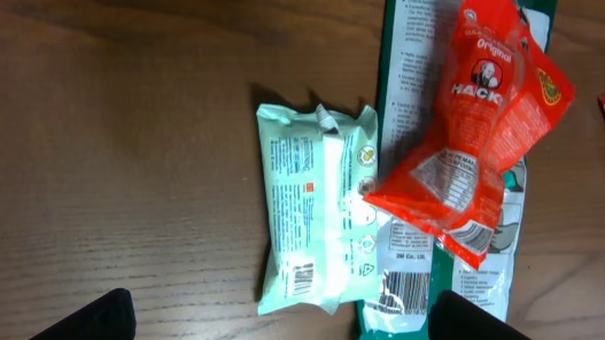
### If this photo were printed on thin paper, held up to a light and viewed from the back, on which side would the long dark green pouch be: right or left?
Left.

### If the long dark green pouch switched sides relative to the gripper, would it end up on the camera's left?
Yes.

